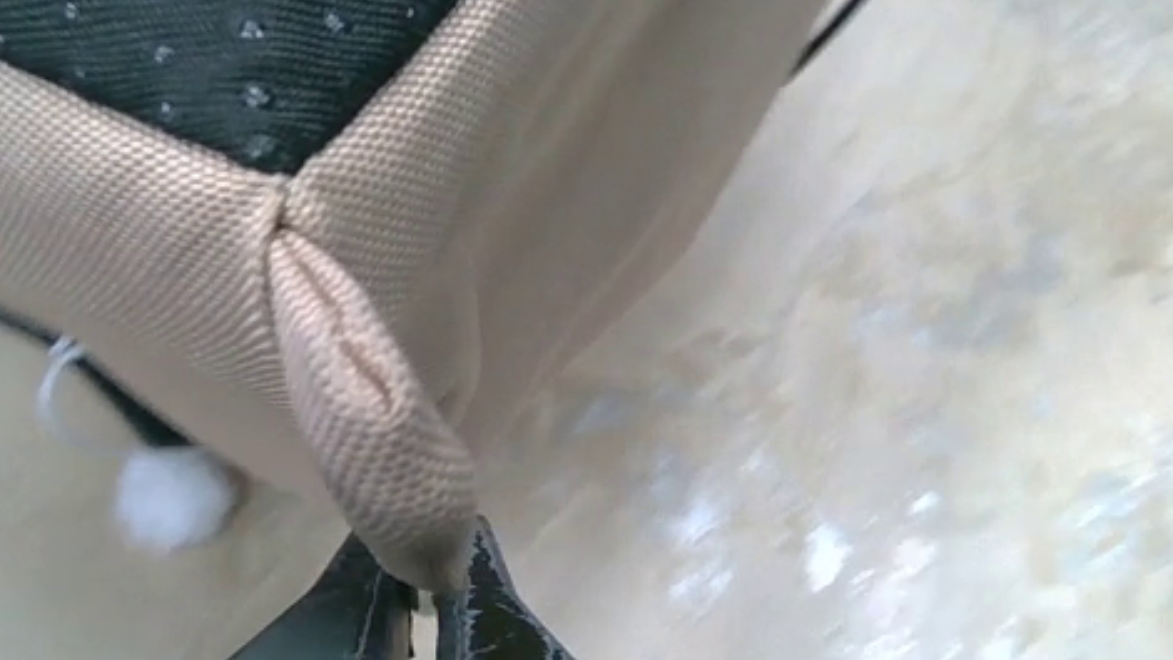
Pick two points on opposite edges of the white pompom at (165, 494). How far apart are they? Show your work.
Actual span ≈ 4.8 cm
Edge pixels: (121, 473), (226, 525)
Apparent span = √((226 - 121)² + (525 - 473)²) = 117 px
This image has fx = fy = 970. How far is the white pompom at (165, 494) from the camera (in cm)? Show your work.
Depth = focal length × actual span / apparent span = 970 × 4.8 / 117 = 39.8 cm
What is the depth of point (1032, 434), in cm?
39.4
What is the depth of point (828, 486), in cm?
38.2
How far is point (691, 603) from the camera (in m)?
0.359
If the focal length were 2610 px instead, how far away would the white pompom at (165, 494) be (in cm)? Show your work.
Depth = focal length × actual span / apparent span = 2610 × 4.8 / 117 = 107.1 cm
